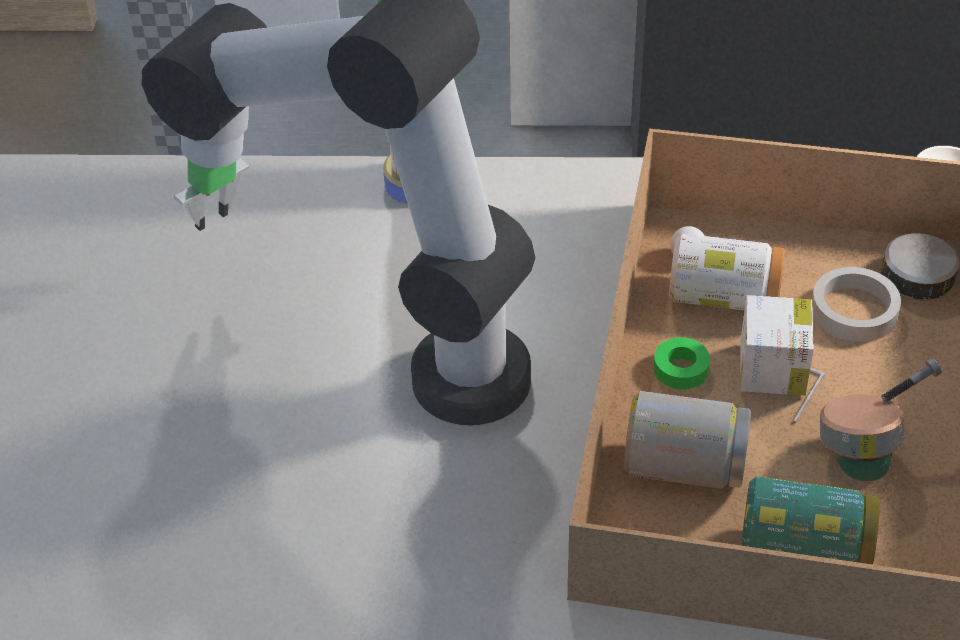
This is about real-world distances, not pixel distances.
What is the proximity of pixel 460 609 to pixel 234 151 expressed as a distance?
554mm

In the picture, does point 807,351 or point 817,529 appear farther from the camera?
point 807,351

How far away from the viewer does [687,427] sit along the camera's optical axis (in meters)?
1.653

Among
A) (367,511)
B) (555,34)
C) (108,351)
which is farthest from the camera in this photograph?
(555,34)

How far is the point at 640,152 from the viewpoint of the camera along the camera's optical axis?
10.877ft

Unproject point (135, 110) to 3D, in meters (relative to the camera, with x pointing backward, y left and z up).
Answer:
(-3.673, 0.775, 0.471)

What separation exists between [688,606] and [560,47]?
2.051 m

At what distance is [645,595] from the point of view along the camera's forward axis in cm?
158.4

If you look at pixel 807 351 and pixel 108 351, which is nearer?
pixel 807 351

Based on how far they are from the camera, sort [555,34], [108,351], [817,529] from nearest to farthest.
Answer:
1. [817,529]
2. [108,351]
3. [555,34]

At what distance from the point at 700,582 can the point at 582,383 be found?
33.5 centimetres

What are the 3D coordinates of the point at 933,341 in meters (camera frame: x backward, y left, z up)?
(-1.847, -0.513, -0.024)

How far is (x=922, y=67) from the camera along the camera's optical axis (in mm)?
3142

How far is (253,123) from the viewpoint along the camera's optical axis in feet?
11.912

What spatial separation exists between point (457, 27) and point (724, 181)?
0.556 m

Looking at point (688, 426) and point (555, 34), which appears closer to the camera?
point (688, 426)

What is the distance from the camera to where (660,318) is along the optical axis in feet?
6.177

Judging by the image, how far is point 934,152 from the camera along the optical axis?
6.743 ft

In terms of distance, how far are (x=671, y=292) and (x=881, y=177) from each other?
11.51 inches

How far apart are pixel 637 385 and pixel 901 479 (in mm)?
300

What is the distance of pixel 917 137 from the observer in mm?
3263

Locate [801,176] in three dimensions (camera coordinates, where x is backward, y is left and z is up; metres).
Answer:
(-1.941, -0.382, 0.170)

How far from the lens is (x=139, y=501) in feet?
5.624
